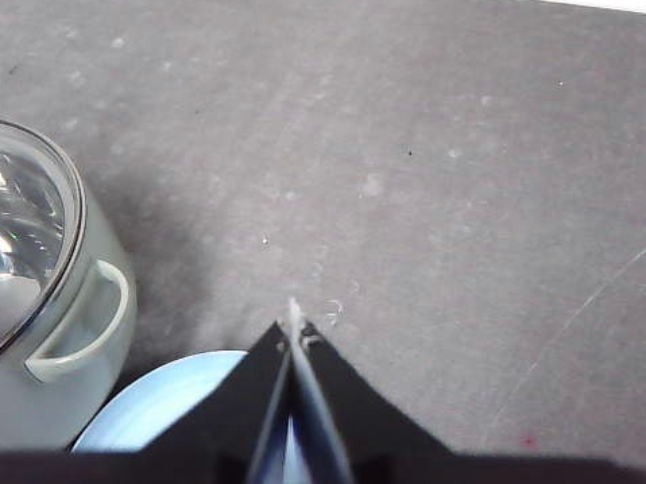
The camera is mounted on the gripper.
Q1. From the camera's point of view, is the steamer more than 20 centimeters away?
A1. Yes

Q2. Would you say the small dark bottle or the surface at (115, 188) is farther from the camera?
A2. I can't spot any small dark bottle.

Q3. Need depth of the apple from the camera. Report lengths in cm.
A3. This image doesn't seem to have an apple in it.

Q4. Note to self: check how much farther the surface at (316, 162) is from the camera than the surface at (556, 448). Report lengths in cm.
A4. About 15.7 centimeters further away.

